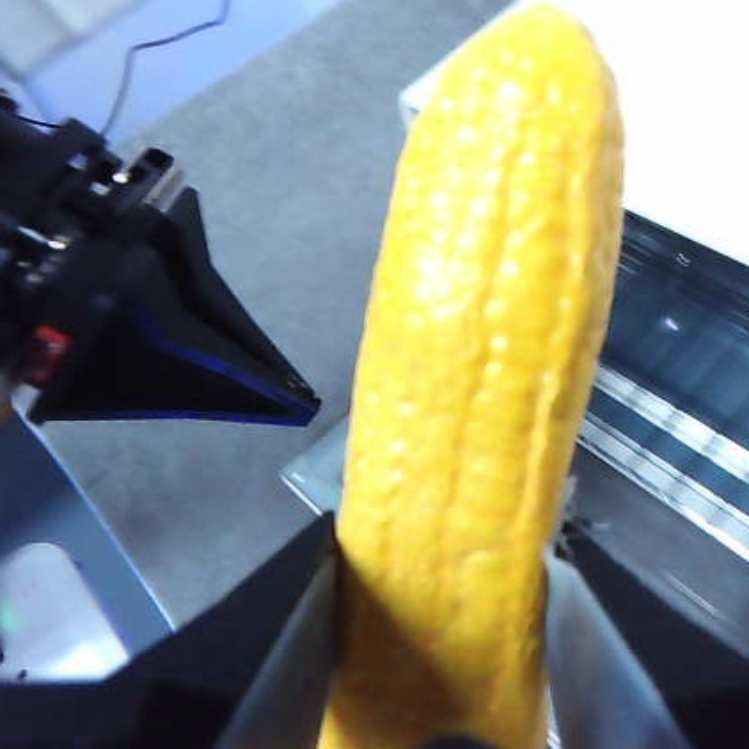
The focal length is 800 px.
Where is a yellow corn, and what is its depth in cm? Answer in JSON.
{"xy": [483, 362], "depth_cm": 10.2}
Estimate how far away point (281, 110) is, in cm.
74.8
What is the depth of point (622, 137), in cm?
10.9
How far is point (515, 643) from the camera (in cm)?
8.8
